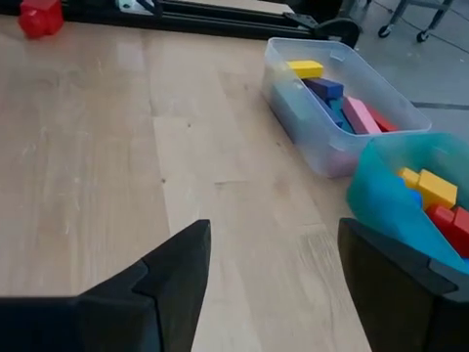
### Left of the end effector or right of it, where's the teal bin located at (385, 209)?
Right.

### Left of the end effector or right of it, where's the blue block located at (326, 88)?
Right.

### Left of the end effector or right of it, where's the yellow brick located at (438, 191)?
Right.

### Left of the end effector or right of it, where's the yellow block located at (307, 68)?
Right.

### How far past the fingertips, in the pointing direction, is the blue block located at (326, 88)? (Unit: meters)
0.297 m from the fingertips.

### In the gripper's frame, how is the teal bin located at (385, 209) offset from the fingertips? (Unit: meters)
In the tool frame, the offset from the fingertips to the teal bin located at (385, 209) is 0.111 m to the right, 0.066 m down and 0.150 m forward.

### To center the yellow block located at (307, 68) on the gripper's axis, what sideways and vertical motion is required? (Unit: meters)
You'd move 0.070 m to the right and 0.043 m up.

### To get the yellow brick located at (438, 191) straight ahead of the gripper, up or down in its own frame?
In the gripper's own frame, pointing straight at the yellow brick located at (438, 191) requires the gripper to move down.

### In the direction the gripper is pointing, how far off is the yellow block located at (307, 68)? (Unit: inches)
13.1 in in the pointing direction.

